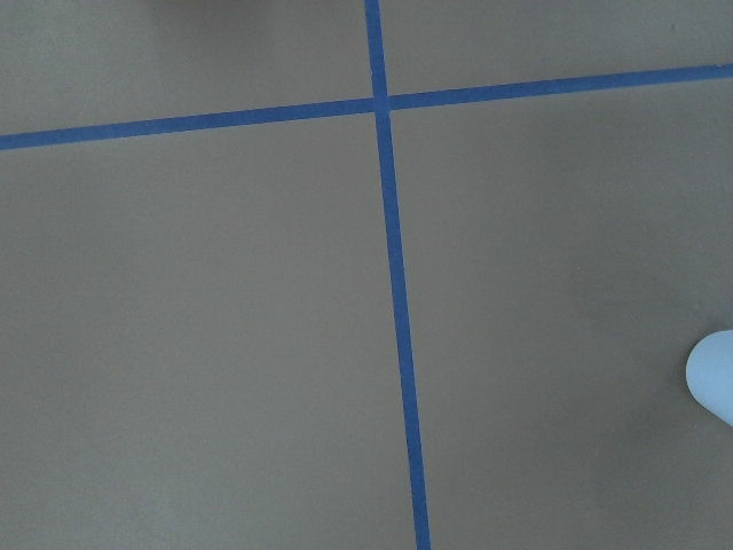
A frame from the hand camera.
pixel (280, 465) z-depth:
15 inches
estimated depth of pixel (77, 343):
15 inches
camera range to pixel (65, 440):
15 inches
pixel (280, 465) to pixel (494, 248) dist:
8 inches
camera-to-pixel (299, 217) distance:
14 inches
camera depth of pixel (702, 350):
14 inches
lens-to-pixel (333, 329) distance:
15 inches
